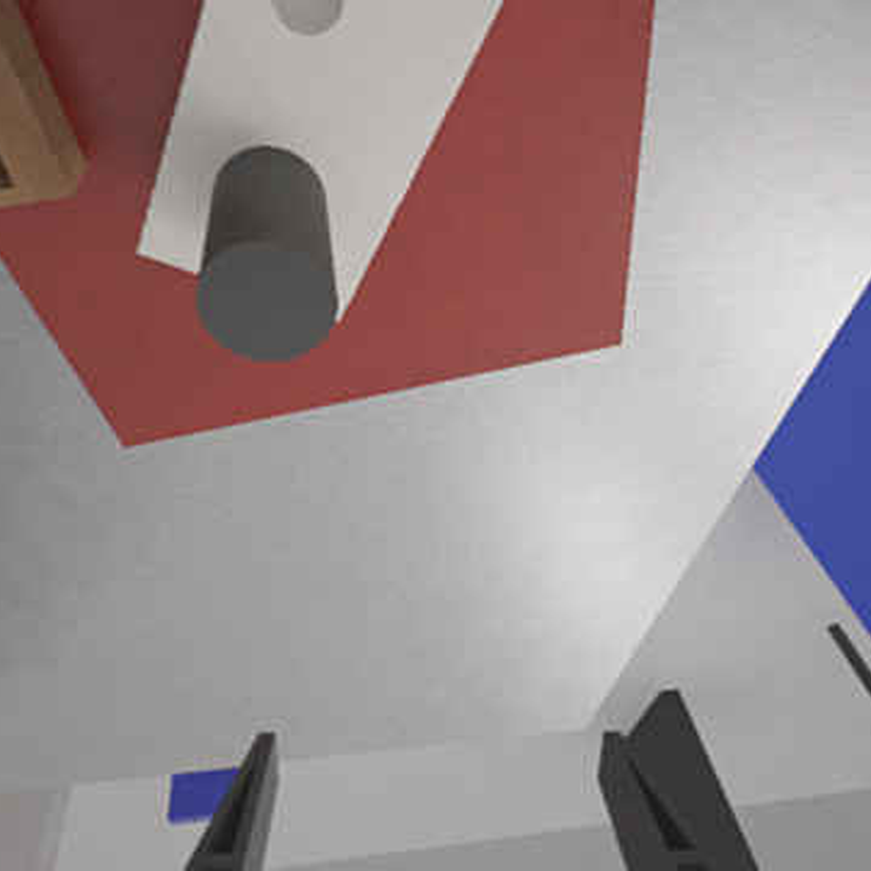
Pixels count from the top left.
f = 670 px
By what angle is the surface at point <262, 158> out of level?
89°

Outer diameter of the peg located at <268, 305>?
4cm

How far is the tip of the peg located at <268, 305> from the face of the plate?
6cm

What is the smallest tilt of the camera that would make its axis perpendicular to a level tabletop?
45°

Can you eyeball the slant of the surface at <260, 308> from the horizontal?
0°

